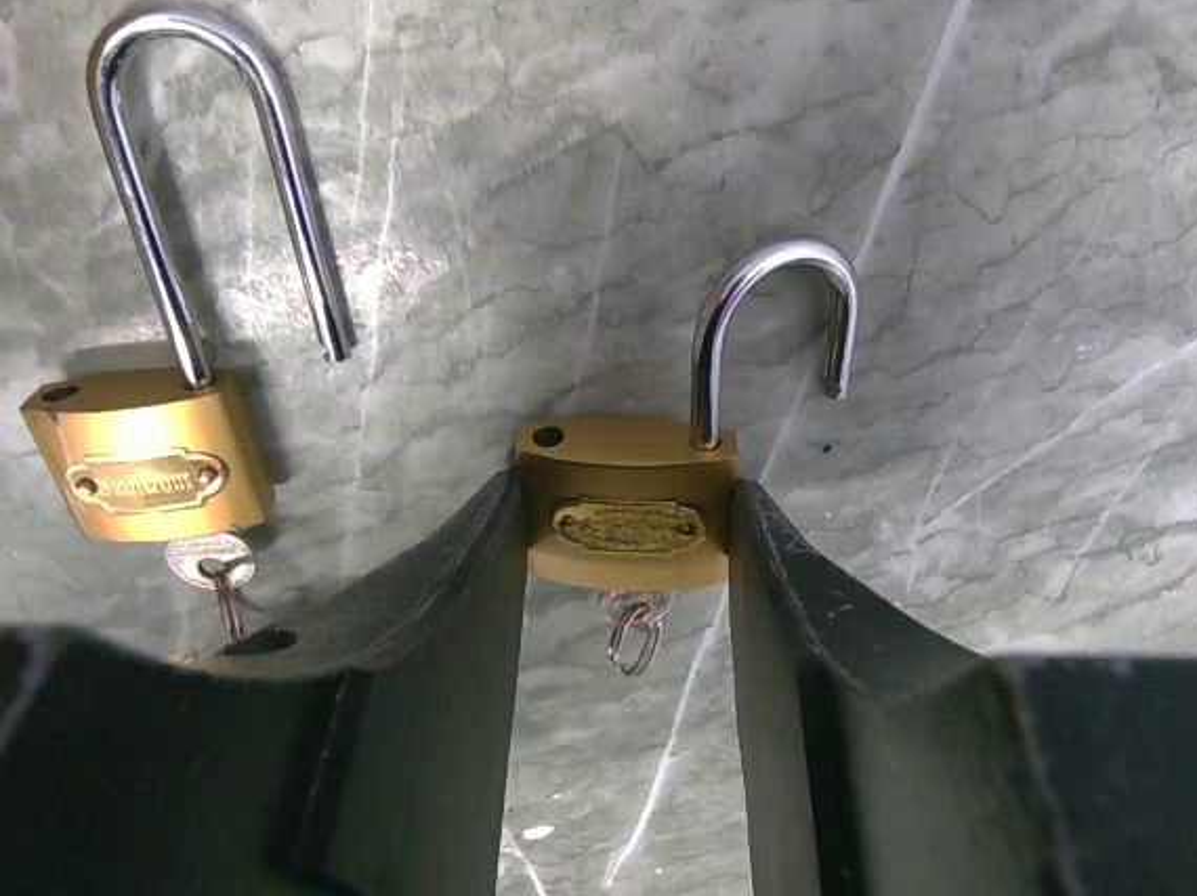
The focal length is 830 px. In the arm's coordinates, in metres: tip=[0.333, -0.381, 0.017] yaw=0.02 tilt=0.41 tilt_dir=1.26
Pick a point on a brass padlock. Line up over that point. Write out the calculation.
Brass padlock: pixel (152, 454)
Going straight down, the gripper lands at: (636, 495)
Error right in the image ≈ -0.077 m
Error up in the image ≈ 0.018 m
Image right, in the arm's axes = (cos(yaw), sin(yaw)) = (cos(0.02), sin(0.02)) = (1.000, 0.020)
Image up, in the arm's axes = (-sin(yaw), cos(yaw)) = (-0.020, 1.000)
Move = error right · image right + error up · image up = -0.077 · (1.000, 0.020) + 0.018 · (-0.020, 1.000) = (-0.077, 0.016) m
Goal = tip + move = (0.333, -0.381) + (-0.077, 0.016) = (0.256, -0.365) m
Length of the move = √((-0.077)² + 0.016²) = 0.079 m
Lined up before the move (within 0.02 m)? 0.079 ≥ 0.02, so no
